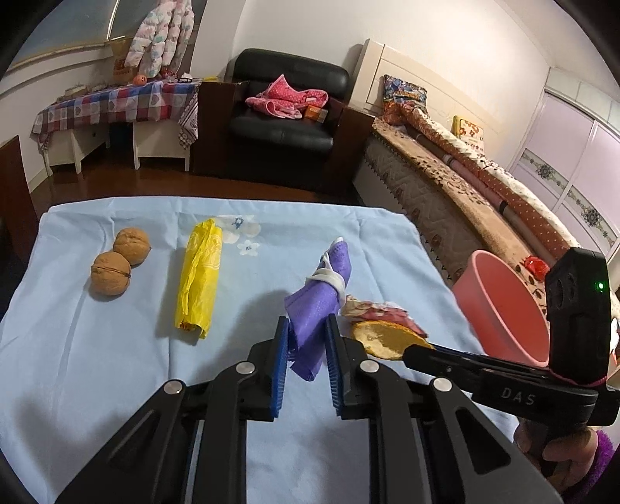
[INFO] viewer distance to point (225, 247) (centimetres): 22
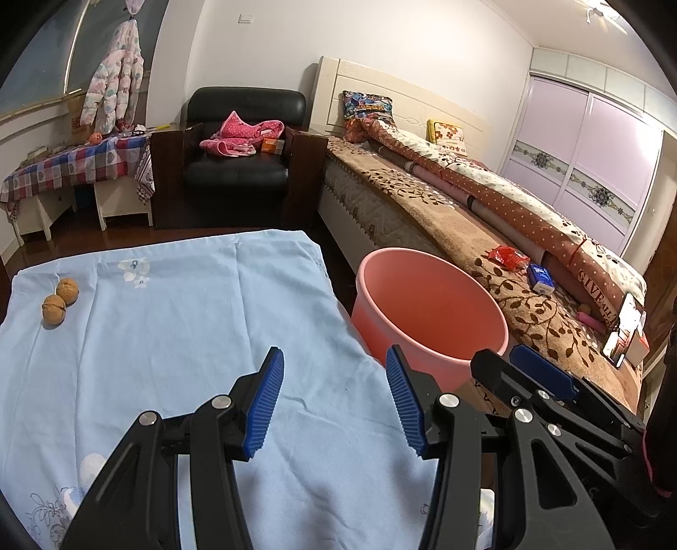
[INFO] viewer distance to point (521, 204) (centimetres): 58
